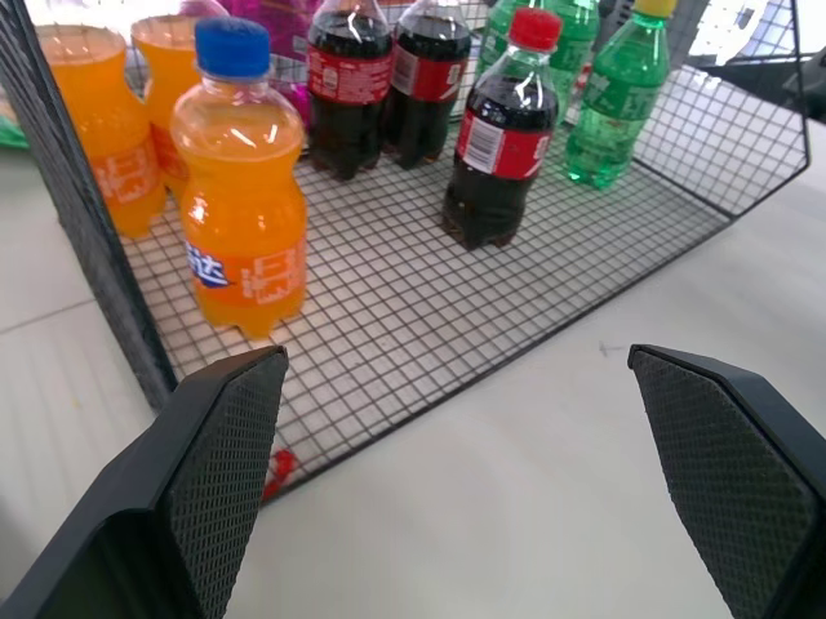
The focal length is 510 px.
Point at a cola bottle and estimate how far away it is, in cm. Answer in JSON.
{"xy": [349, 38], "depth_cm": 33.4}
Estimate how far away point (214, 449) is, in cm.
7.1
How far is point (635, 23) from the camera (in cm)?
38.6
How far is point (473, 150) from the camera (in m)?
0.33
